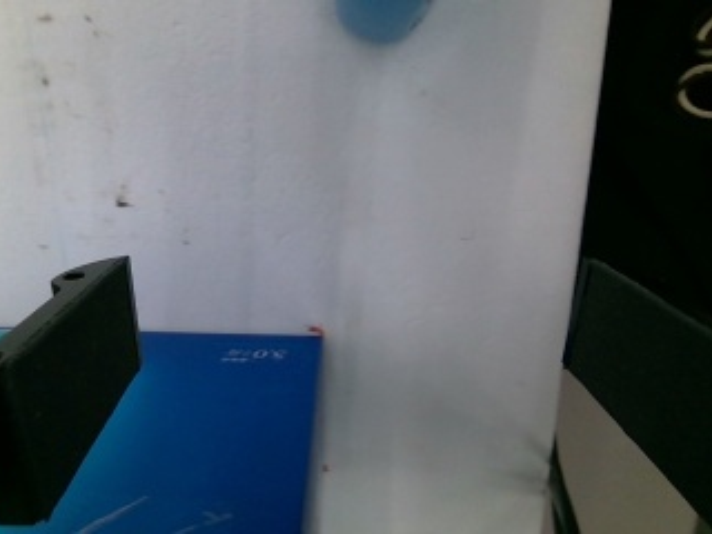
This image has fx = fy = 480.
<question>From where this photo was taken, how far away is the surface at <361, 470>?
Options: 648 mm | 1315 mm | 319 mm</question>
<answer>319 mm</answer>
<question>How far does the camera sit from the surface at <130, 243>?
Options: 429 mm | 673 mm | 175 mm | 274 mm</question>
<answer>274 mm</answer>
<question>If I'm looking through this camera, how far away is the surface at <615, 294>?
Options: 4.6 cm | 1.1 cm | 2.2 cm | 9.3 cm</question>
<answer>9.3 cm</answer>
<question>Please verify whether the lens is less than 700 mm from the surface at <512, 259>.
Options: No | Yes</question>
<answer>Yes</answer>
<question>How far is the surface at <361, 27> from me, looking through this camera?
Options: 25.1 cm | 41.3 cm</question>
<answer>25.1 cm</answer>
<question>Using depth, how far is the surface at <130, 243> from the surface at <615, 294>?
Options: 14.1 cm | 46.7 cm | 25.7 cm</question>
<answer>25.7 cm</answer>
